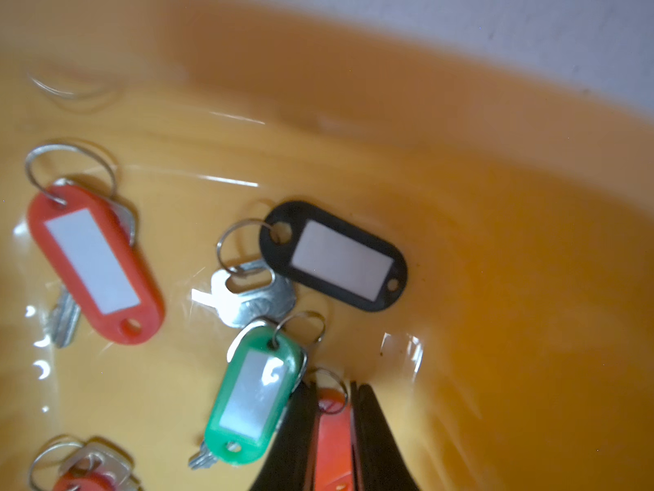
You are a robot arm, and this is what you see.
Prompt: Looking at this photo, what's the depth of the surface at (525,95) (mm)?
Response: 78 millimetres.

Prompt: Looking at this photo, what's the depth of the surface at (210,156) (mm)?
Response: 79 millimetres.

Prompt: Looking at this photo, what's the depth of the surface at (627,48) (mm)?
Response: 75 millimetres.

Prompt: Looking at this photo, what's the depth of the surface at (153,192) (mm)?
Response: 82 millimetres.

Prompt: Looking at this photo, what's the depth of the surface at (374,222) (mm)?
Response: 86 millimetres.

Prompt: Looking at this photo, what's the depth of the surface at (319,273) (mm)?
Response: 88 millimetres.

